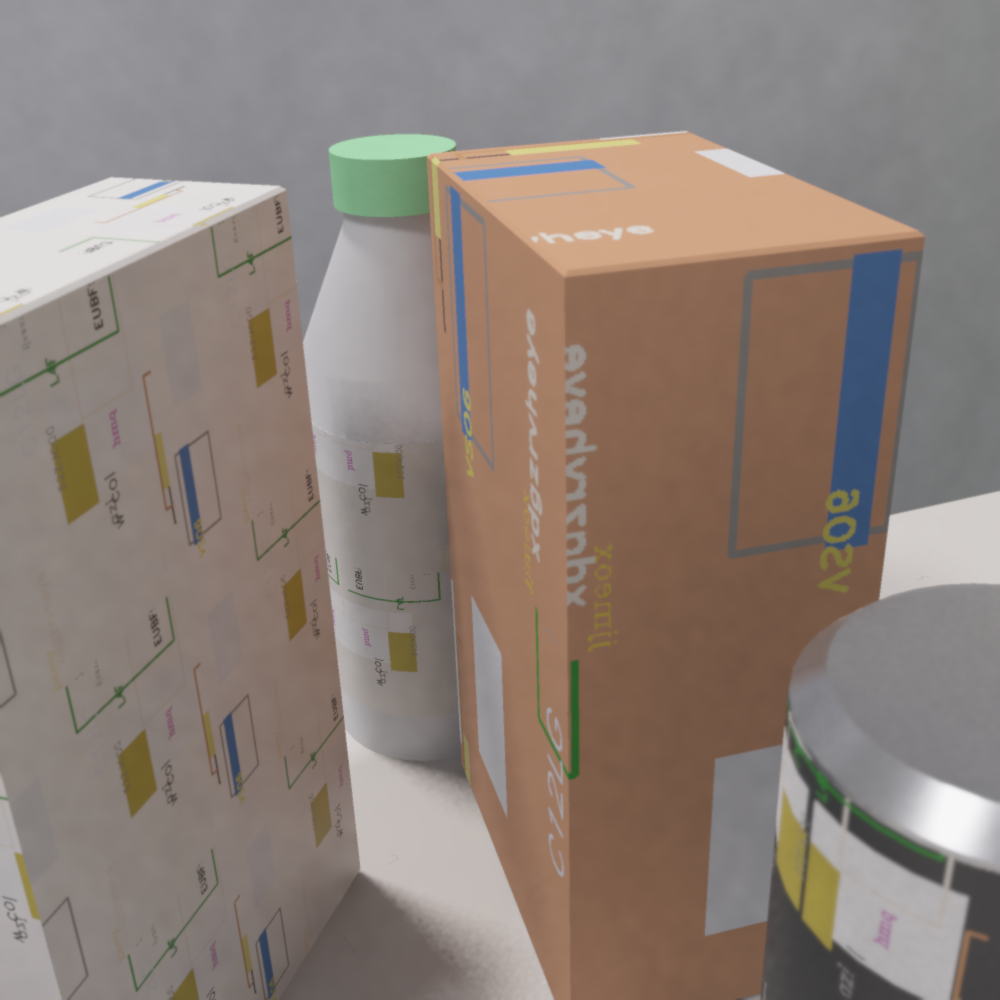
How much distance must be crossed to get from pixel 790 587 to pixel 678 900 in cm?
7.2

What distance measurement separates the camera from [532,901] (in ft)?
0.896

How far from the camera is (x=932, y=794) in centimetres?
12.5

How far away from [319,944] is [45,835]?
0.114m

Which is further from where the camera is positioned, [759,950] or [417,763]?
[417,763]

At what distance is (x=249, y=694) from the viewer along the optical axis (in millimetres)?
239

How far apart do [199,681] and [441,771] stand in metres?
0.129

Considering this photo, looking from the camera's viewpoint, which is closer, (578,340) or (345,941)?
(578,340)

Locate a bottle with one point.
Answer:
(385, 453)

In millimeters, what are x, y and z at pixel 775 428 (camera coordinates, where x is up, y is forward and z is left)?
(12, 204, -46)

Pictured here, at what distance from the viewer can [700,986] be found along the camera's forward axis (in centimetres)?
26.0

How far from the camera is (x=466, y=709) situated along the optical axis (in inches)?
12.52

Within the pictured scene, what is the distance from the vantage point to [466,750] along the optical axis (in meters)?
0.327

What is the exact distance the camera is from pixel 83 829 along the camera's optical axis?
19.4 centimetres

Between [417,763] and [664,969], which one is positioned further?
[417,763]

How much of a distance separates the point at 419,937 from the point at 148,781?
10.1cm

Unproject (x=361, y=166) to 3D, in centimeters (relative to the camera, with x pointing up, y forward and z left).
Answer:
(7.6, 28.0, 3.1)

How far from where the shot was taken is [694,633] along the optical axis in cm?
21.8
